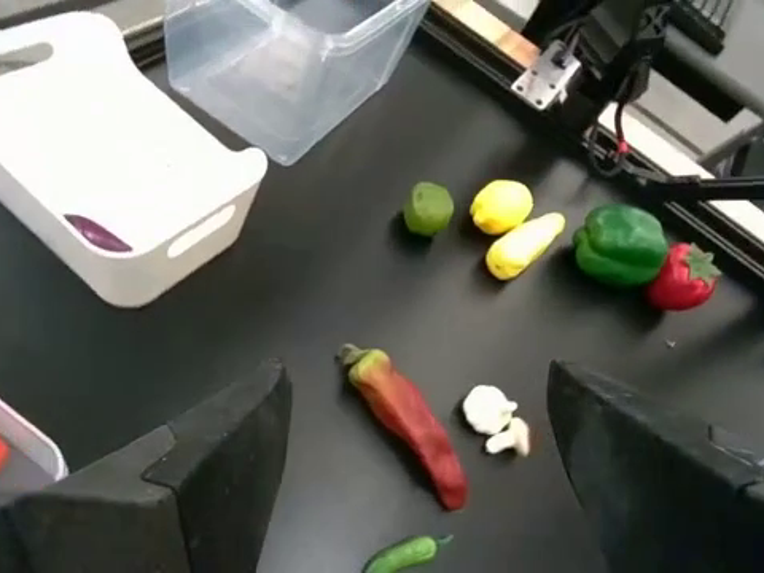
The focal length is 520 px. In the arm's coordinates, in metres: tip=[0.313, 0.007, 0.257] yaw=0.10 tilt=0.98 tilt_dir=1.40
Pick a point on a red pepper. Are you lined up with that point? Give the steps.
Red pepper: pixel (393, 398)
Going straight down, the gripper lands at: (239, 543)
Offset right in the picture ≈ 0.090 m
Offset up in the picture ≈ 0.092 m
Picture right, in the arm's axes = (cos(yaw), sin(yaw)) = (cos(0.10), sin(0.10)) = (0.995, 0.100)
Picture up, in the arm's axes = (-sin(yaw), cos(yaw)) = (-0.100, 0.995)
Move = offset right * picture right + offset up * picture up = 0.090 * (0.995, 0.100) + 0.092 * (-0.100, 0.995) = (0.080, 0.101) m
New position = tip + move = (0.313, 0.007) + (0.080, 0.101) = (0.393, 0.108) m
Distance to move = sqrt(0.080^2 + 0.101^2) = 0.129 m
Lined up (within 0.02 m)? 0.129 >= 0.02, so no
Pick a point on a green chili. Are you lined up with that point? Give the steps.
Green chili: pixel (411, 548)
Going straight down, the gripper lands at: (239, 543)
Offset right in the picture ≈ 0.108 m
Offset up in the picture ≈ -0.001 m
Picture right, in the arm's axes = (cos(yaw), sin(yaw)) = (cos(0.10), sin(0.10)) = (0.995, 0.100)
Picture up, in the arm's axes = (-sin(yaw), cos(yaw)) = (-0.100, 0.995)
Move = offset right * picture right + offset up * picture up = 0.108 * (0.995, 0.100) + (-0.001) * (-0.100, 0.995) = (0.108, 0.010) m
New position = tip + move = (0.313, 0.007) + (0.108, 0.010) = (0.421, 0.017) m
Distance to move = sqrt(0.108^2 + 0.010^2) = 0.108 m
Lined up (within 0.02 m)? 0.108 >= 0.02, so no
